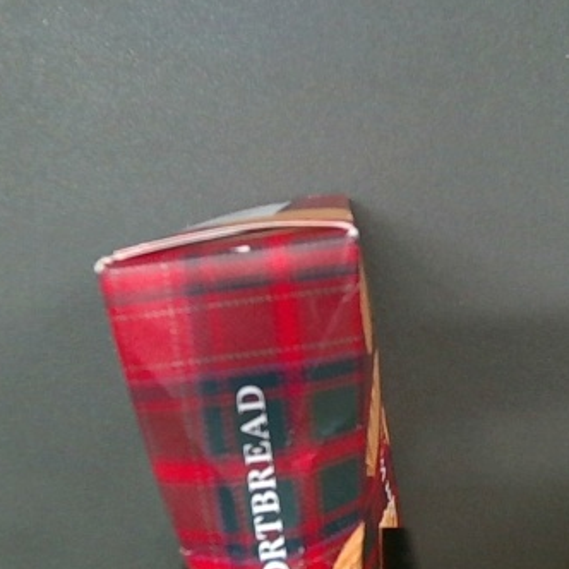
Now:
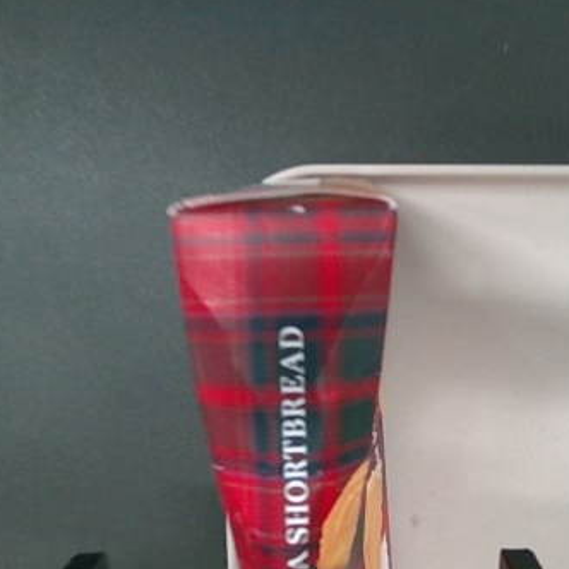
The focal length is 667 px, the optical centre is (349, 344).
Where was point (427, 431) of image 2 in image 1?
out of view
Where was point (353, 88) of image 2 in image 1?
out of view
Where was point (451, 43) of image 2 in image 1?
out of view
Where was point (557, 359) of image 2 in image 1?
out of view
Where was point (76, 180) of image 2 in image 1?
out of view
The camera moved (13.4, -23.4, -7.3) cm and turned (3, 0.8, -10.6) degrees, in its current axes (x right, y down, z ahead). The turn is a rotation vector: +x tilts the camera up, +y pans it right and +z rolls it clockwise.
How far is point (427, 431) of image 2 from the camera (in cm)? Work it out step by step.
In image 1: out of view, so can't triangulate
Estimated depth ≈ 24.3 cm
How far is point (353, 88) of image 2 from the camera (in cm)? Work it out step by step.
In image 1: out of view, so can't triangulate
Estimated depth ≈ 22.4 cm
